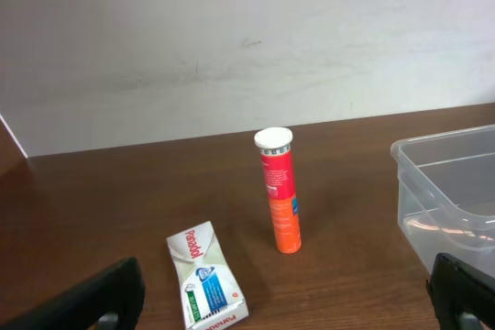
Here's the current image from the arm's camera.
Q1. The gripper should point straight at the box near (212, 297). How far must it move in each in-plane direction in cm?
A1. Before approaching the box near (212, 297), the arm must first move 6.5 centimeters left and 13.7 centimeters down.

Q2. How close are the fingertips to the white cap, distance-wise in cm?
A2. The distance from the fingertips to the white cap is 18.2 centimeters.

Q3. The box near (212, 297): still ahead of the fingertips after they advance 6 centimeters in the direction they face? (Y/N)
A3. Y

